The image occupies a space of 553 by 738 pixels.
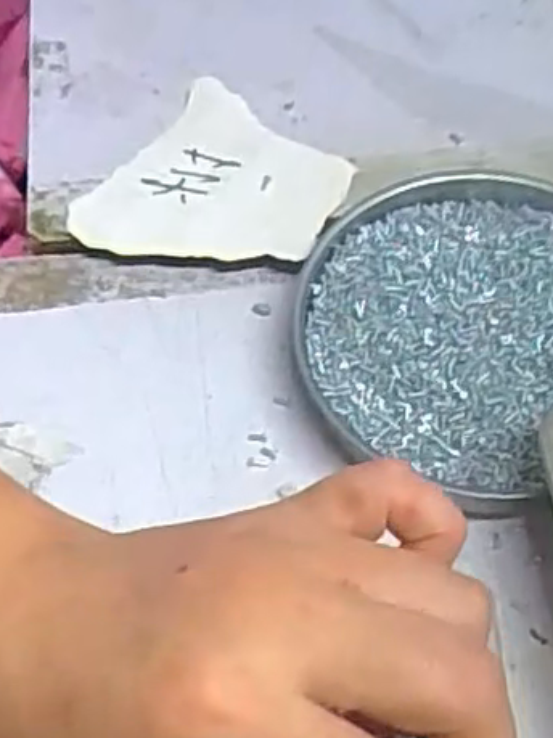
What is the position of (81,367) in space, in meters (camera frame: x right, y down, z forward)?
(-0.074, 0.000, 0.381)

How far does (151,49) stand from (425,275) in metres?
0.167

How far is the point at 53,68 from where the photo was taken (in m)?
0.457

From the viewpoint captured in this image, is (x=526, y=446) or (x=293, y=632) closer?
(x=293, y=632)

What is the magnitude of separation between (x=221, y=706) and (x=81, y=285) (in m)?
0.247

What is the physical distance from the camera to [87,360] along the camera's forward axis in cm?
38.3

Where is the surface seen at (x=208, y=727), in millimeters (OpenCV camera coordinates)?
(-13, 67, 181)

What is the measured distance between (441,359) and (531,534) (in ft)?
0.243

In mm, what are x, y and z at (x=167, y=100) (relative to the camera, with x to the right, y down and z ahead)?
(-46, -112, 445)

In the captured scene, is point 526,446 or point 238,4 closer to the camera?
point 526,446

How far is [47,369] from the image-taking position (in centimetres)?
38.2

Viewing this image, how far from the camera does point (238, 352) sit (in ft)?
1.257

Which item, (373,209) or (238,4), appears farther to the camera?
(238,4)

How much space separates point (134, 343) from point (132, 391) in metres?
0.022

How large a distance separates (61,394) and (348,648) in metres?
0.212

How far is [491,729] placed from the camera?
0.188 meters

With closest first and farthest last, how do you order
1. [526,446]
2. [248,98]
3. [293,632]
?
[293,632]
[526,446]
[248,98]

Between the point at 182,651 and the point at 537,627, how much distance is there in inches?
6.78

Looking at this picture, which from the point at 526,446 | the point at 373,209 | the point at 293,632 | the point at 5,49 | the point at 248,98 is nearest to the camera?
the point at 293,632

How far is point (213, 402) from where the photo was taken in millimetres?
371

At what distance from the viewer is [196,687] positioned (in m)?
0.183

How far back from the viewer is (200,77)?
448mm

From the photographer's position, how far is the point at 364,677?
188 millimetres
